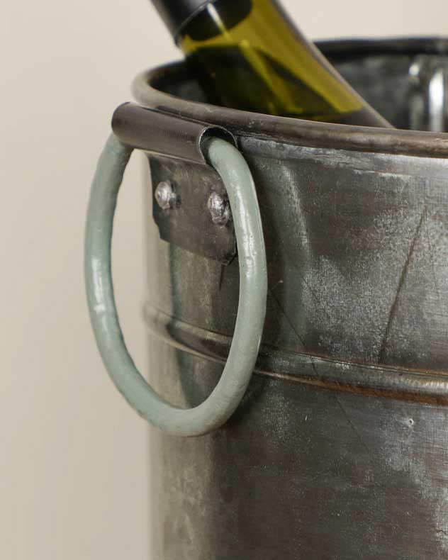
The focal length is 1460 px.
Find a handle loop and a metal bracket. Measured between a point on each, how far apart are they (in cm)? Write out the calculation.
Handle loop: pixel (246, 298), depth ≈ 48.4 cm
Metal bracket: pixel (181, 179), depth ≈ 51.8 cm
Offset in the image plane ≈ 4.7 cm
Depth offset = 51.8 - 48.4 = 3.4 cm
Straight-line distance = √(offset in the image plane² + depth offset²) = √(4.7² + 3.4²) = 5.8 cm
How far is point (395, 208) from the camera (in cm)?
47.3
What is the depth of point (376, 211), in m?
0.476
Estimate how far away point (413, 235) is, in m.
0.473
